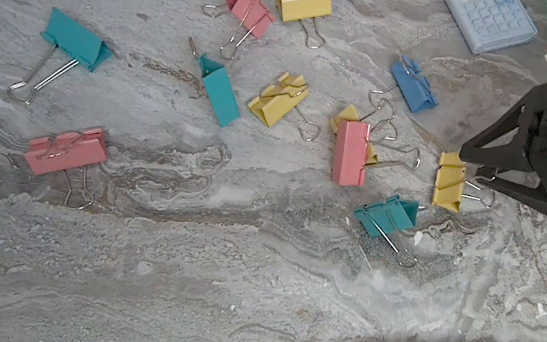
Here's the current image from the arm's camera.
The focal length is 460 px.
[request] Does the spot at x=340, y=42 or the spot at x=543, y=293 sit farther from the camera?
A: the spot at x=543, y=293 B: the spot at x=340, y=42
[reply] B
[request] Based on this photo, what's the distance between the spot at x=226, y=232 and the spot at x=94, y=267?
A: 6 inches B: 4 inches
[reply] B
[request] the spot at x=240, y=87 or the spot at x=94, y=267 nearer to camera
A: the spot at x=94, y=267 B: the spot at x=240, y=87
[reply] A
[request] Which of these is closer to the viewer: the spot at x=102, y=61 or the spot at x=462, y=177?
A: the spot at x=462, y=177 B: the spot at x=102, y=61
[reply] A
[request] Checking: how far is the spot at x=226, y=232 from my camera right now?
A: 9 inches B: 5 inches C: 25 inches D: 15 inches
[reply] D
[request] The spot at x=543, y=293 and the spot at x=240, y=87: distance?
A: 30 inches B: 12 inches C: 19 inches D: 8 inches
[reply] B
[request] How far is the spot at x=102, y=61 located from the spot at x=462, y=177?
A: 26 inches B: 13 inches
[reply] B
